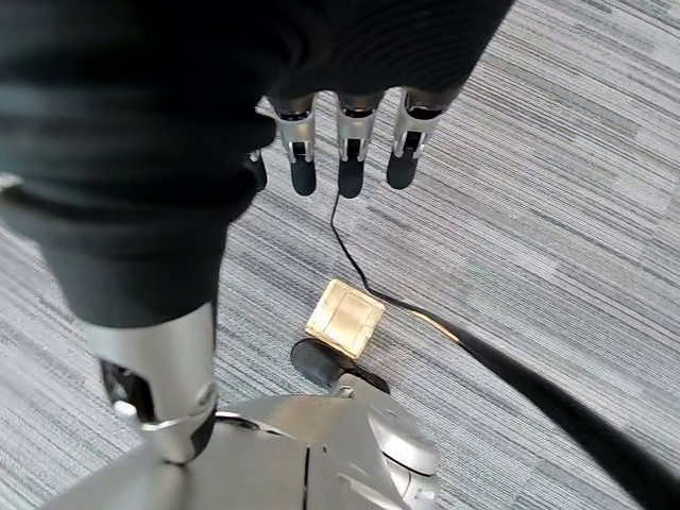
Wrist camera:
**How much further from the camera does the point at [540, 138] appear to be than the point at [277, 402]?
a. 22.2 centimeters
b. 46.7 centimeters**
b

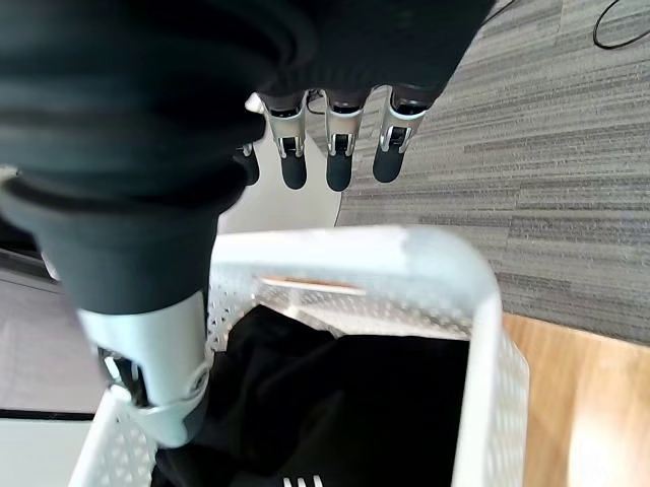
**How much further from the camera does the point at [525, 378] appear to be than the point at [88, 234]?
a. 12.1 centimeters
b. 21.7 centimeters**
a

